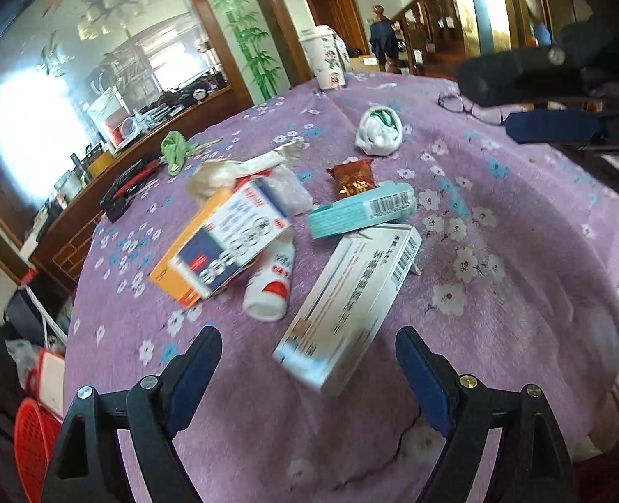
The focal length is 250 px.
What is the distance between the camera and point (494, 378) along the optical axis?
102 millimetres

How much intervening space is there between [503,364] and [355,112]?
423 mm

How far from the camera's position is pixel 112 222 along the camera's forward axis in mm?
442

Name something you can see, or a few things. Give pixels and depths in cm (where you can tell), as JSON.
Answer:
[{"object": "teal pack", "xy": [363, 209], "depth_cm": 15.9}, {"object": "long white box", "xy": [351, 300], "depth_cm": 13.8}, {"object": "red sachet", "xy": [353, 180], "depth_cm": 21.2}, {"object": "purple flowered tablecloth", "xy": [528, 283]}, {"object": "white bottle", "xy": [269, 287], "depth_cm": 16.3}, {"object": "crumpled white wad", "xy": [378, 129], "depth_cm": 25.3}]

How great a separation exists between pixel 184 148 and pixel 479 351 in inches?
25.72

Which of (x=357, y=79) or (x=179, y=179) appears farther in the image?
(x=357, y=79)

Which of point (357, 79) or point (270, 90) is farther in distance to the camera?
point (270, 90)

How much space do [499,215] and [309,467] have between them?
0.782 feet

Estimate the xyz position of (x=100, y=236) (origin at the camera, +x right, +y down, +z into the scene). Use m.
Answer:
(-0.453, -0.037, 0.410)

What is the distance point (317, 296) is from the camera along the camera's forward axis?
0.16 metres

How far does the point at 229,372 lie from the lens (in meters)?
0.16

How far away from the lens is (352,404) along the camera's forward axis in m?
0.12

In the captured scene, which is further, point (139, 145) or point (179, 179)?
point (139, 145)

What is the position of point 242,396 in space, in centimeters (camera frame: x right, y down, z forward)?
(-4.4, 9.6, 14.4)

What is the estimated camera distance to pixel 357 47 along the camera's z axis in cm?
327.0

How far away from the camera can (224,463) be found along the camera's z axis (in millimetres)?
113

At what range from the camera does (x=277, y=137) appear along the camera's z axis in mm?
409

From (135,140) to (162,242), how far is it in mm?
681
